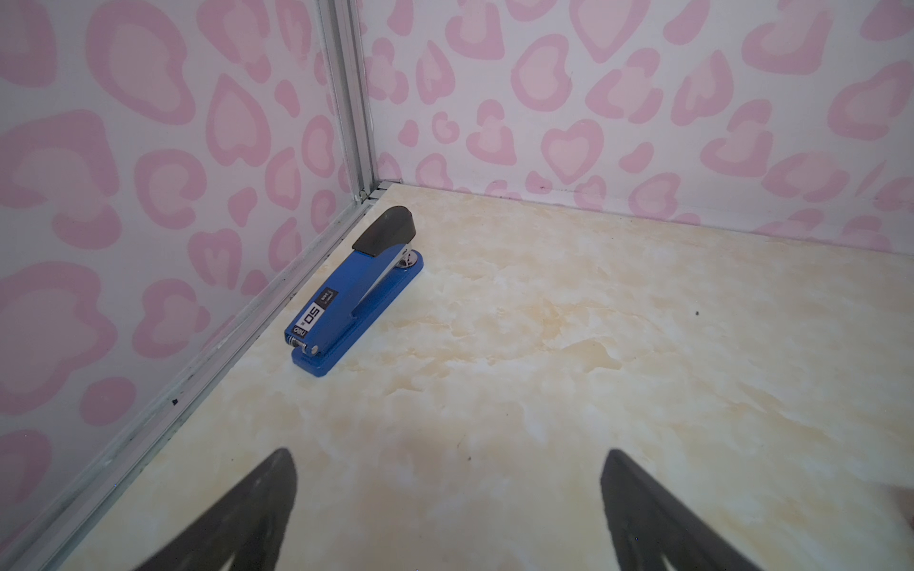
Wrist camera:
**Question:** How far does the hand have to reach forward to get level with the blue stapler seen at 353,291? Reply in plain English.
**Answer:** 16.0 cm.

**Question:** Should you shift left or right to be lined up with the blue stapler seen at 353,291? Reply in plain English.
**Answer:** My answer: left.

